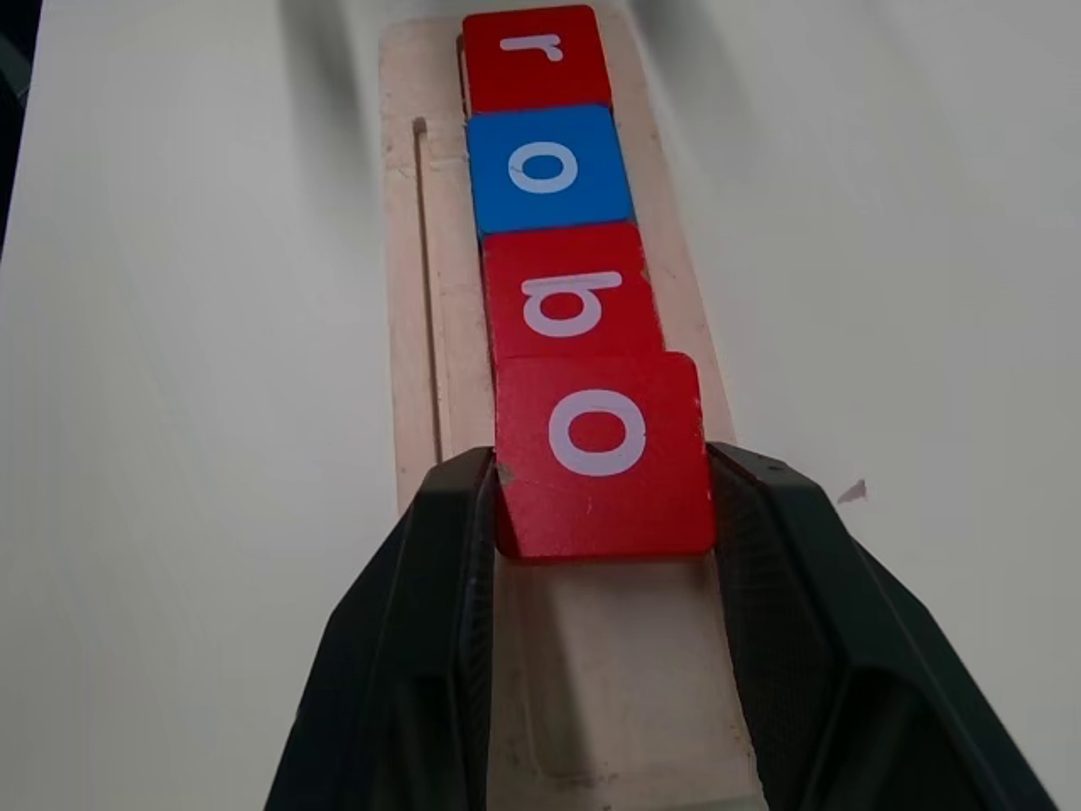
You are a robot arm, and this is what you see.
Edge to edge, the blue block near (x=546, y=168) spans 1.2 inches.
